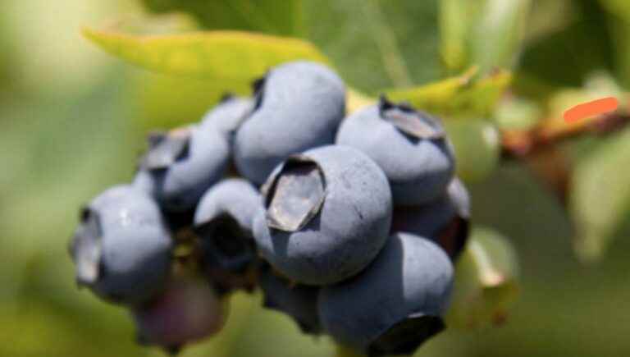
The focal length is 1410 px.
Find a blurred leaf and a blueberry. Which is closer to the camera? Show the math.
Blurred leaf: at (205, 52), depth: about 17.7 cm
Blueberry: at (324, 216), depth: about 14.6 cm
Depths: 14.6 < 17.7
Closer: blueberry
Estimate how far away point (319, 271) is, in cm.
14.8
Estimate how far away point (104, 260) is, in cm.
16.4
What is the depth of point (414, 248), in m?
0.154
